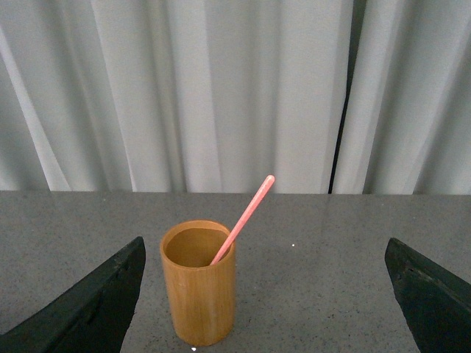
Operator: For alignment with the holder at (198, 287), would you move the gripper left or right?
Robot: left
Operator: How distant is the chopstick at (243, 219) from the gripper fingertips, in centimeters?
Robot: 19.9
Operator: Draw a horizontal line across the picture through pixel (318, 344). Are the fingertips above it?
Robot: yes
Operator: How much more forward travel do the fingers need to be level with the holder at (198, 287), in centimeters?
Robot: 12.5
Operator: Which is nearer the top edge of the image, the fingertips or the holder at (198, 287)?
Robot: the fingertips
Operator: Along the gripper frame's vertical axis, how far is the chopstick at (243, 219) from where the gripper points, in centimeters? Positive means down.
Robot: 11.4
